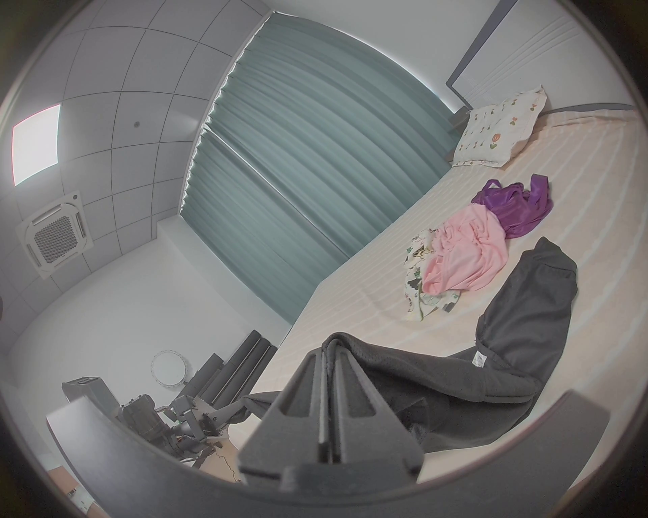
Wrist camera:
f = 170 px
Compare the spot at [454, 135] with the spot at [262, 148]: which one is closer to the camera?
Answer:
spot at [454, 135]
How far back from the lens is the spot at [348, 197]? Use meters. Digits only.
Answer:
1.63
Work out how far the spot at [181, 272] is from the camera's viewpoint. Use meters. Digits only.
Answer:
2.23
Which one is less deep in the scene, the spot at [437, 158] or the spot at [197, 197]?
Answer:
spot at [437, 158]
